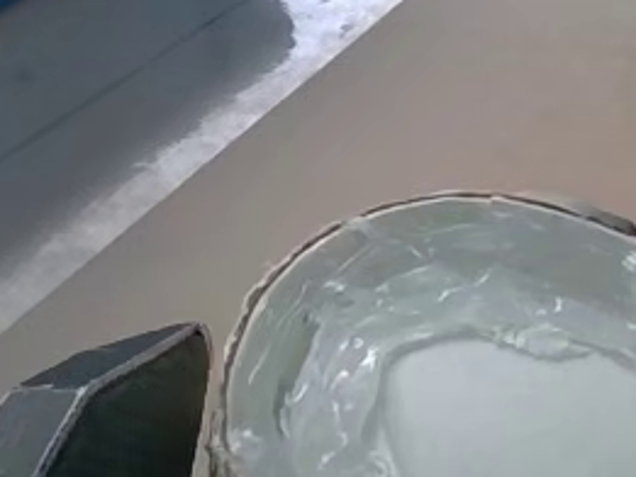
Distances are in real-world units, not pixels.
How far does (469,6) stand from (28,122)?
0.126 m

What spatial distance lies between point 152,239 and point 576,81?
121 mm

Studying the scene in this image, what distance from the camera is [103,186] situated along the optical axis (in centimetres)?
22.1

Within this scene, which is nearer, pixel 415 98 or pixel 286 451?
pixel 286 451

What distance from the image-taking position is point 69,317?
194 mm

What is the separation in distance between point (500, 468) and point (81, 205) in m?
0.153

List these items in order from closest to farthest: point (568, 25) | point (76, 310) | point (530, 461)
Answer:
point (530, 461) < point (76, 310) < point (568, 25)

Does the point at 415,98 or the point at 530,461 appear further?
the point at 415,98

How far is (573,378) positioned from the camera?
0.088 m

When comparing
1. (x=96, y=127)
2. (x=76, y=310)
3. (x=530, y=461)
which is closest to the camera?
(x=530, y=461)

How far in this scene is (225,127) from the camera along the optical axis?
0.780 ft

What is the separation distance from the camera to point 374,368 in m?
0.088

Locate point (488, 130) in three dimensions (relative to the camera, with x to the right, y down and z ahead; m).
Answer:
(0.043, -0.027, 0.241)

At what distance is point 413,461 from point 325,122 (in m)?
0.167

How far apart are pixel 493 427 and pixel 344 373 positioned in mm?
14

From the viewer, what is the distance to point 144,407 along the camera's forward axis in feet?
0.288

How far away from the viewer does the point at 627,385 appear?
87mm

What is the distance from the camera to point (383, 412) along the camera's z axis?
85mm

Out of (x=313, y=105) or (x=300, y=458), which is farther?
(x=313, y=105)

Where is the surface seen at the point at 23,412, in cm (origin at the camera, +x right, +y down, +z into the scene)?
(-2.2, 1.4, 7.7)

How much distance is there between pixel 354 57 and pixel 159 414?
18.4 cm

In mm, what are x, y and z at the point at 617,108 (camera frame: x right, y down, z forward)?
(79, -35, 249)

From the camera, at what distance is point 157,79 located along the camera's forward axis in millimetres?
250
